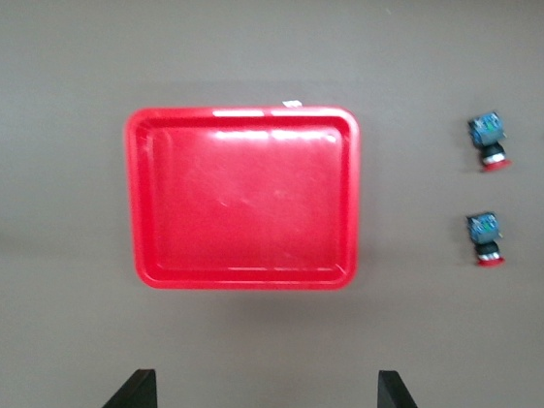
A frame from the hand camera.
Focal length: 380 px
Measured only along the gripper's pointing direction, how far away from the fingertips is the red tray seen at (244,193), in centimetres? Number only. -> 41.3
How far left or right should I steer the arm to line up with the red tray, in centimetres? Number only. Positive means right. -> -6.2
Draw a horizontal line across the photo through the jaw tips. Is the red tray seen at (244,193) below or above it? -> above
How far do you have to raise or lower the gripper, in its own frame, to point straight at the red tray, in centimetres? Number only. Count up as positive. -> 9.2
